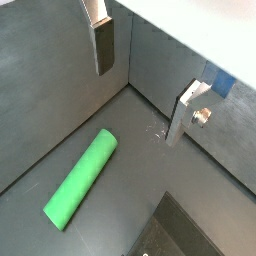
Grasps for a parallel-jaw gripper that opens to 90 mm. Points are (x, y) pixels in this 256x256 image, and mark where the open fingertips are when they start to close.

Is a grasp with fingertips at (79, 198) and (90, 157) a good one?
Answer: No

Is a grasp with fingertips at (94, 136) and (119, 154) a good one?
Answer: No

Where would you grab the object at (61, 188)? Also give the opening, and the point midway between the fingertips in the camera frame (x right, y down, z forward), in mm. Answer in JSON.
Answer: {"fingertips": [[73, 165], [98, 188]], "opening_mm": 62, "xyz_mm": [-74, 66, 292]}

